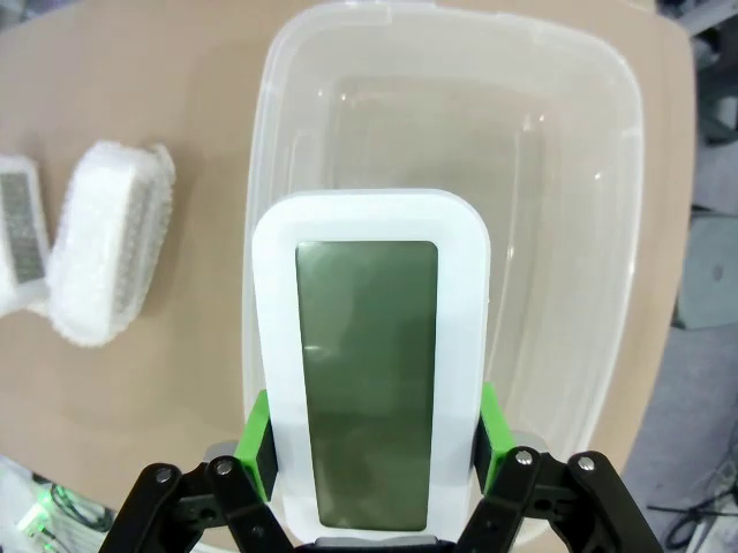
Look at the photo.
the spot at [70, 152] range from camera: 32.2 cm.
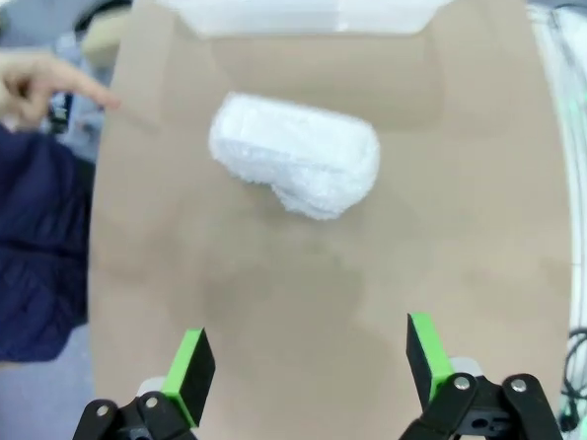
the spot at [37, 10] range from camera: 154.0 cm.
